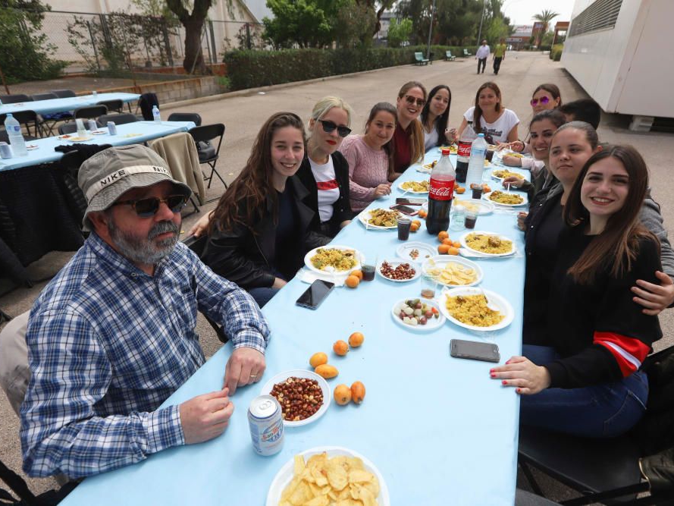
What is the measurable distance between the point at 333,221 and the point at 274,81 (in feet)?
57.5

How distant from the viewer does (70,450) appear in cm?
117

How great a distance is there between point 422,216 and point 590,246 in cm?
143

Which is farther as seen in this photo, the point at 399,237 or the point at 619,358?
the point at 399,237

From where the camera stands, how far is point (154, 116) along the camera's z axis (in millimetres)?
7091

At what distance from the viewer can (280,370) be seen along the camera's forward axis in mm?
1579

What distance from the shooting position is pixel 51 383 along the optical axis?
4.01ft

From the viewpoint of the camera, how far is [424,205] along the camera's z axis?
347 centimetres

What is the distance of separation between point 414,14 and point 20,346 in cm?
5091

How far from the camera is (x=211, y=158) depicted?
6575mm

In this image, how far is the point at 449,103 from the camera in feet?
18.0

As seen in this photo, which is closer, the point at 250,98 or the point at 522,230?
the point at 522,230

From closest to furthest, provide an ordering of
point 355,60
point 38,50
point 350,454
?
point 350,454 < point 38,50 < point 355,60

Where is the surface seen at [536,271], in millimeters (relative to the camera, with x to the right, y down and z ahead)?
(1473, 139, 2696)

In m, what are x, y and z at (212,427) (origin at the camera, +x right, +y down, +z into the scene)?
(-0.42, 0.59, 1.27)

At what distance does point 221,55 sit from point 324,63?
6.60m

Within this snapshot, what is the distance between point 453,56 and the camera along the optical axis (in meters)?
46.0

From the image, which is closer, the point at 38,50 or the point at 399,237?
the point at 399,237

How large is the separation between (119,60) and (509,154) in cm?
1586

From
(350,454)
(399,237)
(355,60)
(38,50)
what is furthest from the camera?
(355,60)

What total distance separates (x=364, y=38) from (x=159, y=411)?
3005 centimetres

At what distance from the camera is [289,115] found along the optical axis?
2.77 meters

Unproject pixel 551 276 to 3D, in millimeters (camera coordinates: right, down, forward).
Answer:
(1487, 162, 2527)
